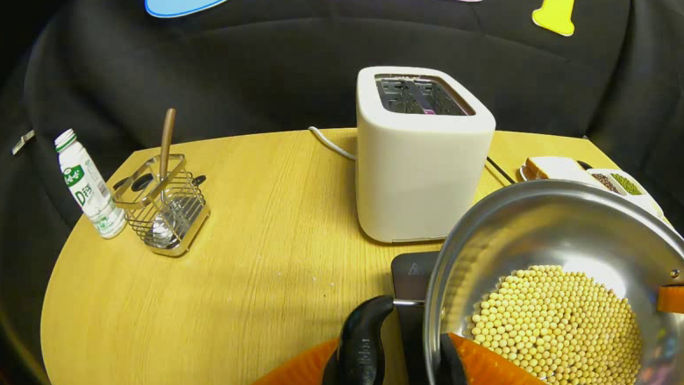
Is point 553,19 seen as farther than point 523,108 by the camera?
No

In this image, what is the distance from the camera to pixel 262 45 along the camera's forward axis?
0.518 meters

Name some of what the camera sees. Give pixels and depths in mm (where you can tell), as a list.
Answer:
- wooden table (186, 320): 246 mm
- steel pot (572, 303): 154 mm
- black induction cooktop (414, 276): 211 mm
- wire caddy (164, 206)
- white toaster (421, 153): 225 mm
- small bottle (89, 184)

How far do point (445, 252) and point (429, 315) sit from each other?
4.1 cm

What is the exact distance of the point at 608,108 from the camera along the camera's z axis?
58.8 cm

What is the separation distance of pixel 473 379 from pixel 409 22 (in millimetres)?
660

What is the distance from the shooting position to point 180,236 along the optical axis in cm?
31.4

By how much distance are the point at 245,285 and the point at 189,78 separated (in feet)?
1.791

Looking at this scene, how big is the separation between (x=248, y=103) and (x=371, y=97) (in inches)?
18.33

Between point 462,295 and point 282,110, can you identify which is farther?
point 282,110

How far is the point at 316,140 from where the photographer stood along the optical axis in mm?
522

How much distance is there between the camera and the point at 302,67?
0.569 metres

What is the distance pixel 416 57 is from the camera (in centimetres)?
56.1

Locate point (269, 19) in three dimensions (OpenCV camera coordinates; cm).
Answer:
(-17.7, -40.9, 47.6)

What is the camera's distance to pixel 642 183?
51.1 centimetres

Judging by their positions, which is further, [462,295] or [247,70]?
[247,70]

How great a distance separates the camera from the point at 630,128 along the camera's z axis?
1.697ft

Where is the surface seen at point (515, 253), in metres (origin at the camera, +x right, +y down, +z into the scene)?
(0.136, 0.055, 0.192)
